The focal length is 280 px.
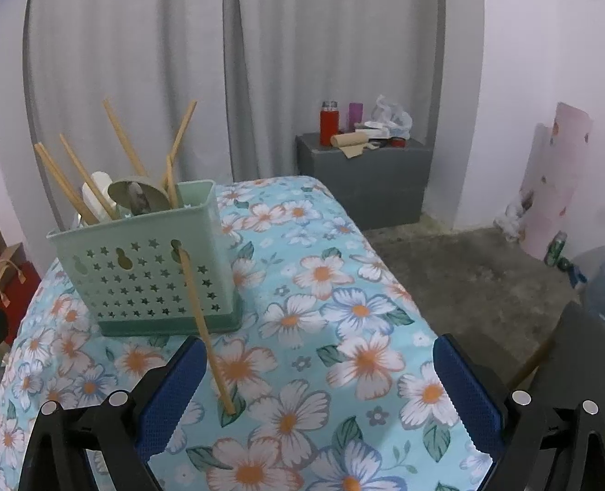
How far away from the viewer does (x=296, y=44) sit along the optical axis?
102.8 centimetres

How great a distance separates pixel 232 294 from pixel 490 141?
1299 mm

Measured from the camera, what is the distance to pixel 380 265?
35.2 centimetres

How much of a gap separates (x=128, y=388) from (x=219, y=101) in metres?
1.073

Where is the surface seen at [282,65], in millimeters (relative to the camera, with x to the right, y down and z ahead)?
(-99, -781, 1041)

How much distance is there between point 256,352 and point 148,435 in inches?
7.93

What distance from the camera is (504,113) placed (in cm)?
94.6

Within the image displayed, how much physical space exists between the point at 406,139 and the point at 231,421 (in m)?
1.315

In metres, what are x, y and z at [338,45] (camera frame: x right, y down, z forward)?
(0.147, -0.941, 1.073)

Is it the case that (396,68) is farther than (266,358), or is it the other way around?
(396,68)

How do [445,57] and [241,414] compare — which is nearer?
[241,414]

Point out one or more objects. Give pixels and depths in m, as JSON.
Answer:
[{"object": "floral cloth", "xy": [341, 372], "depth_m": 0.230}, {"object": "mint green perforated basket", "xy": [148, 277], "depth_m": 0.236}, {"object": "grey cabinet", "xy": [363, 180], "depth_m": 1.152}]

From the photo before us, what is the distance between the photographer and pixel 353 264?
13.47 inches

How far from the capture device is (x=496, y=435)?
0.163 feet

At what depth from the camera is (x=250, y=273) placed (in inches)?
13.46

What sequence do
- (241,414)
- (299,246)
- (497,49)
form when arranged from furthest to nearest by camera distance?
(497,49) > (299,246) > (241,414)

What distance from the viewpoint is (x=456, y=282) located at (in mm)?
1004

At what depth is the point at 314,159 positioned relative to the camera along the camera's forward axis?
3.492 feet
